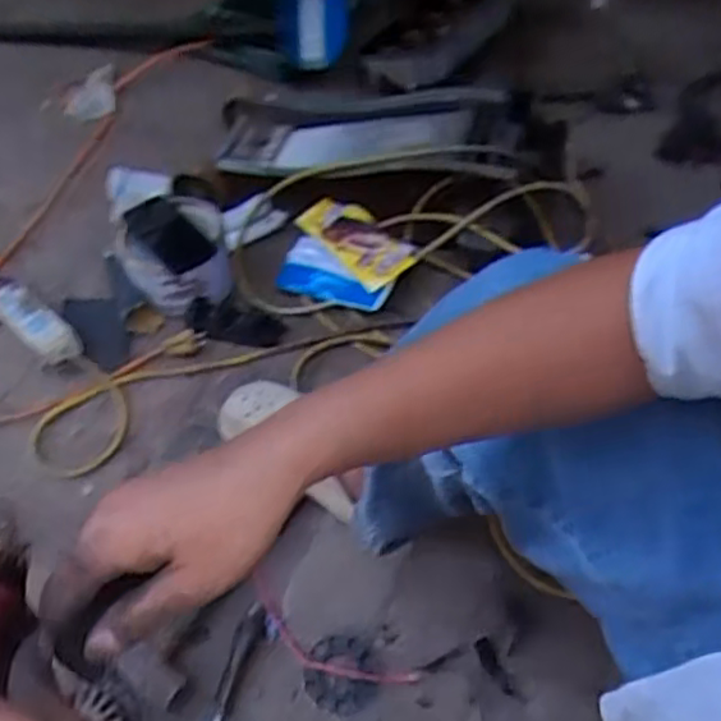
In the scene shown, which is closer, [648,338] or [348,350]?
[648,338]

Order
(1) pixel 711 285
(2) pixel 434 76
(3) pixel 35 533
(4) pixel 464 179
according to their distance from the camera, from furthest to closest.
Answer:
(2) pixel 434 76 > (4) pixel 464 179 > (3) pixel 35 533 > (1) pixel 711 285

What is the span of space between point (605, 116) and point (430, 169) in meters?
0.417

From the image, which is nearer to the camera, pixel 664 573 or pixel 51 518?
pixel 664 573

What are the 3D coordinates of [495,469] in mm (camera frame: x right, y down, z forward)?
(84, 68, 473)

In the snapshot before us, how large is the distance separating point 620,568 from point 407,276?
2.177 ft

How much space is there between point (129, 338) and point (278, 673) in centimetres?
49.2

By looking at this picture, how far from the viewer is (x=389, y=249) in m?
1.077

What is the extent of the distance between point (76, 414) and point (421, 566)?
0.499 m

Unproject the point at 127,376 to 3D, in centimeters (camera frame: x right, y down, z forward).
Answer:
(-31.4, 2.1, 102.4)

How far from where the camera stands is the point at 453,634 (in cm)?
81.0

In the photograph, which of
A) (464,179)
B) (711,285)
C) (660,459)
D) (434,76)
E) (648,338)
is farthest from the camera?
(434,76)

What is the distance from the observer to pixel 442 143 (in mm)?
1094

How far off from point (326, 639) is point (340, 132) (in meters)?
0.727

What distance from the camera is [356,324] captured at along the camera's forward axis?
1.067 m

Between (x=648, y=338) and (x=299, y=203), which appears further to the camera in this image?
(x=299, y=203)

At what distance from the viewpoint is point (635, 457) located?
1.457 ft

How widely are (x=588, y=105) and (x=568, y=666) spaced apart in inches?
37.96

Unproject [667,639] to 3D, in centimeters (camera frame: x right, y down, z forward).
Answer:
(19.1, 17.4, 47.3)

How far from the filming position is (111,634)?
0.338m

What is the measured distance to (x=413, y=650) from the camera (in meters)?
0.798

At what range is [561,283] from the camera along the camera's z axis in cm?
39.3

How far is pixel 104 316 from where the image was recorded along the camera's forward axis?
1058 millimetres
